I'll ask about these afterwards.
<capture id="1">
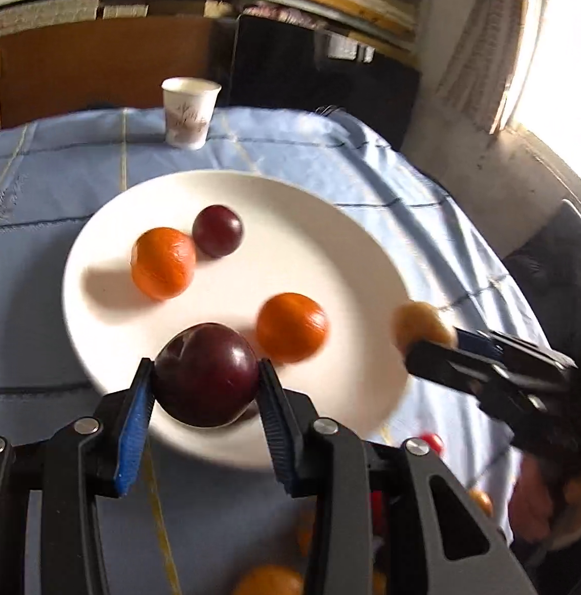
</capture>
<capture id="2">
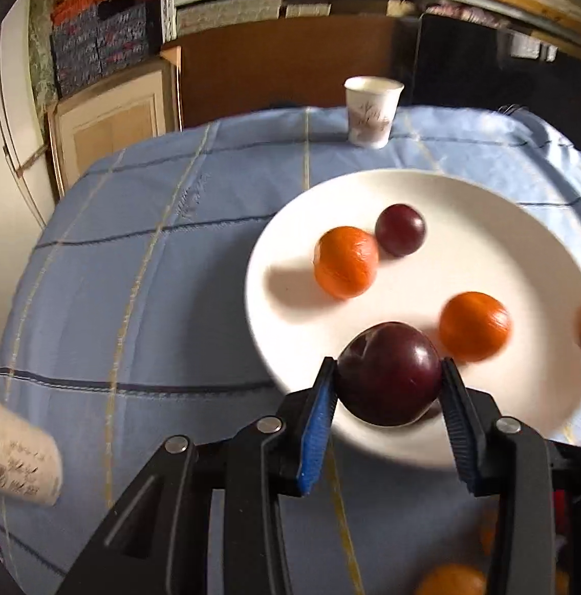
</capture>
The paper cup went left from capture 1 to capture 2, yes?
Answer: no
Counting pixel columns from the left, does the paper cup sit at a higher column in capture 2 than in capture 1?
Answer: yes
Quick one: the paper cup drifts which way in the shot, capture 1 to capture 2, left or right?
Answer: right
